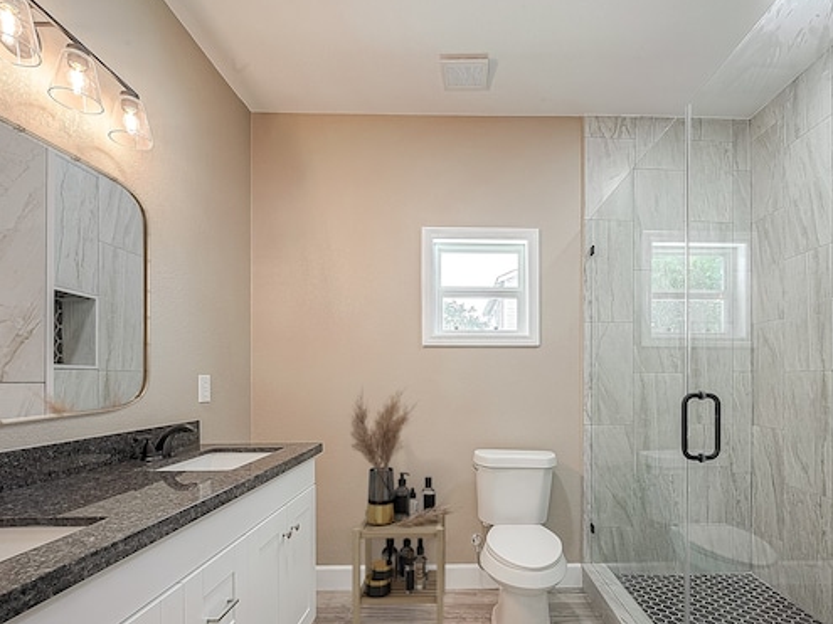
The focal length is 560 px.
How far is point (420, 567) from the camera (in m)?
2.861
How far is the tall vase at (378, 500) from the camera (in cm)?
272.3
